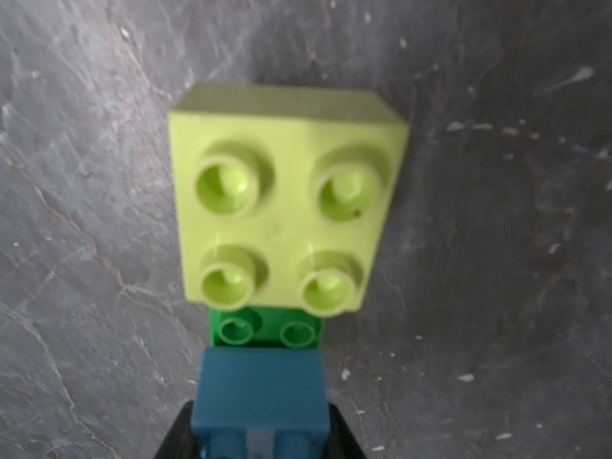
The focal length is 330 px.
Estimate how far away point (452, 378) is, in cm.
13.2
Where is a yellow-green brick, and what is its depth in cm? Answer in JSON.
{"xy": [288, 157], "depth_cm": 4.9}
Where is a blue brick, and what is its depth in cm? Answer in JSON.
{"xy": [261, 407], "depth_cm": 8.1}
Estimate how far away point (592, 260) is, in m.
0.100
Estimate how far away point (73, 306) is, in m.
0.116
